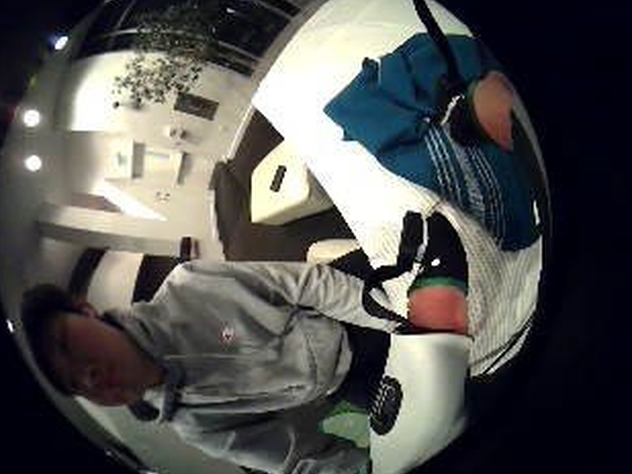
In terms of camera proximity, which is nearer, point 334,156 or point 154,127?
point 334,156

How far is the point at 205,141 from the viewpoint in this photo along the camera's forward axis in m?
2.10

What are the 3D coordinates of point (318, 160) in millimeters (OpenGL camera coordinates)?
(8, 140, -273)

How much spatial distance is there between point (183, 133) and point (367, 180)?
320.5cm

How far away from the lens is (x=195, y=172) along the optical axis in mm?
2671

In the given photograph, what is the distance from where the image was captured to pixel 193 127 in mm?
1743

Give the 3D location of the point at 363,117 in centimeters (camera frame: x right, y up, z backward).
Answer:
(7.0, 15.5, -17.6)

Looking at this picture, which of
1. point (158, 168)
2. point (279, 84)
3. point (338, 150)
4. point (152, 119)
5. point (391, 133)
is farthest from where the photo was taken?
point (158, 168)

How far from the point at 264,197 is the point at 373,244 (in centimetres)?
89.4

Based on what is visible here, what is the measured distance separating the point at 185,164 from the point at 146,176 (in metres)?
0.95

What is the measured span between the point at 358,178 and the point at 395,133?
8.3 centimetres

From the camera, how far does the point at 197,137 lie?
6.371 ft

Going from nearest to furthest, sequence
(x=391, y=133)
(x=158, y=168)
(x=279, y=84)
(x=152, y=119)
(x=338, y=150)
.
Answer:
1. (x=391, y=133)
2. (x=338, y=150)
3. (x=279, y=84)
4. (x=152, y=119)
5. (x=158, y=168)

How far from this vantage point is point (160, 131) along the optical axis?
143.3 cm

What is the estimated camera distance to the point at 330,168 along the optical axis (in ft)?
0.83

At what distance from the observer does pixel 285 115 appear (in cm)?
35.6

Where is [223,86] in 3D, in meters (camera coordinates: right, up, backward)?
(-1.273, 2.341, -1.495)

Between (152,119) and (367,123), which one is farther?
(152,119)

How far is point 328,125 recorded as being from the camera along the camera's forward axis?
26.0 centimetres

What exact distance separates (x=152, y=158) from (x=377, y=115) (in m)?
3.86

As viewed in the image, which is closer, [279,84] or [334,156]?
[334,156]

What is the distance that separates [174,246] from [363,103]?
3.22 meters

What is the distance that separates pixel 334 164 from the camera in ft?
0.82
